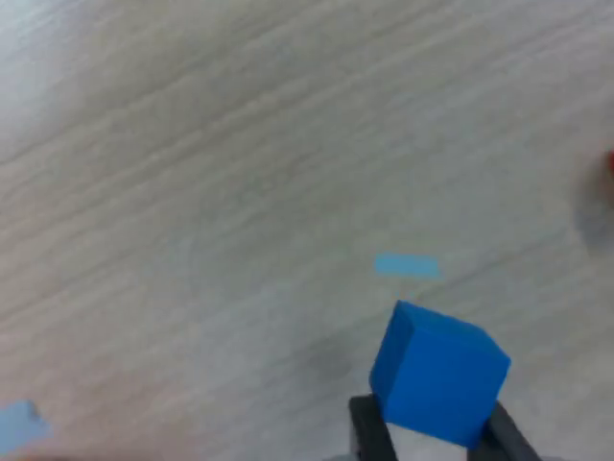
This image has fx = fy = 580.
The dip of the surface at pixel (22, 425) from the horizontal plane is 0 deg.
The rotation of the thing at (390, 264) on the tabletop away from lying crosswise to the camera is 5 deg.
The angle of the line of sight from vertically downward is 15 deg.
